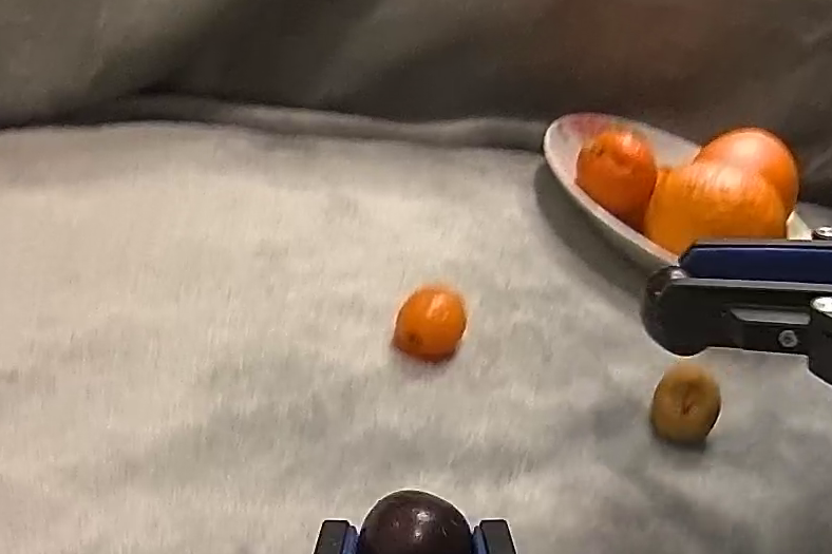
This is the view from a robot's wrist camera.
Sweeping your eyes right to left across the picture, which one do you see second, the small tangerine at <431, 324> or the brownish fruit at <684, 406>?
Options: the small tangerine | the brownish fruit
the small tangerine

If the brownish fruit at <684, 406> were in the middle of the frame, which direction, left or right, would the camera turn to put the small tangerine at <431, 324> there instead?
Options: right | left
left

